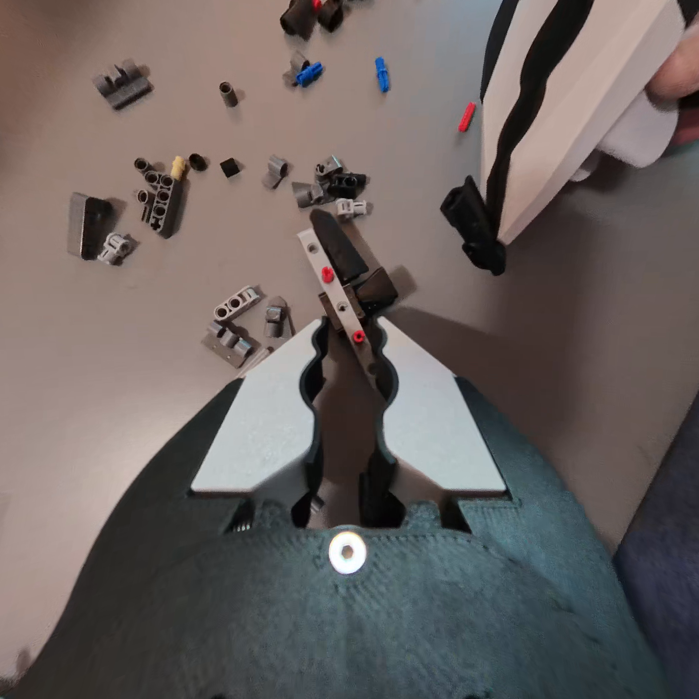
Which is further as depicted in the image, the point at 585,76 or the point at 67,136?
the point at 67,136

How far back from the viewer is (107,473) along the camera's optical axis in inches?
5.80

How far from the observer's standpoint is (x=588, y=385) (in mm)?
158

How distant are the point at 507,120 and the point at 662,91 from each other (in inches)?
1.76

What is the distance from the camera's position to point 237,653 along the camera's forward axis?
1.55 inches

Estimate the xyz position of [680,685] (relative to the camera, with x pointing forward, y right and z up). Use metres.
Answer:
(0.115, 0.130, -0.132)

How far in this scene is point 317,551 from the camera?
0.05 meters

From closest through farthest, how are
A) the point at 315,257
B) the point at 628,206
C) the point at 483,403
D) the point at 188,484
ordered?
the point at 188,484
the point at 483,403
the point at 315,257
the point at 628,206

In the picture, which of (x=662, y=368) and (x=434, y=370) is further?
(x=662, y=368)

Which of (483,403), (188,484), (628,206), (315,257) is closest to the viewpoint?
(188,484)

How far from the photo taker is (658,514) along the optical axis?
0.15 meters

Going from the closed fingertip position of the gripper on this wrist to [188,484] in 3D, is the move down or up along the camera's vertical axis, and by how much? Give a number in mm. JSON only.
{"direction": "down", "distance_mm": 45}

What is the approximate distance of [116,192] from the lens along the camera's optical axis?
157 mm

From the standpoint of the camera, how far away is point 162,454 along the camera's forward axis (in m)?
0.07

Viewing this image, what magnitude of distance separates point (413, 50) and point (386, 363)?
0.619 ft

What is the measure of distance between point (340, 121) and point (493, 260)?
122 millimetres

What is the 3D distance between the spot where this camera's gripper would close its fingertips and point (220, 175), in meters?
0.11

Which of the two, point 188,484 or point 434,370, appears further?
point 434,370

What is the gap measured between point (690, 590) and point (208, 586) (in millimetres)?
199

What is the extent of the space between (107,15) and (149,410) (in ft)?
0.72

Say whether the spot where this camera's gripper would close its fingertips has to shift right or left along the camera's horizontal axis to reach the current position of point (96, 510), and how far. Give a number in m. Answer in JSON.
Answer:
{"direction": "left", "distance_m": 0.126}

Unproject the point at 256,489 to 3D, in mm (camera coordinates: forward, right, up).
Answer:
(63, -20, -30)

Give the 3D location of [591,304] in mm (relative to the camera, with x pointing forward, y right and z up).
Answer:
(161, 133, 24)

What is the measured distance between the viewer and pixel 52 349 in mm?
150

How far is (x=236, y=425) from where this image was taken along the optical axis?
0.254ft

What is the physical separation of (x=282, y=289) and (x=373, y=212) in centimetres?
6.5

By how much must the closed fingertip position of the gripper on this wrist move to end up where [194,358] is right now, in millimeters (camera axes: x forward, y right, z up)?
(1, -81, -20)
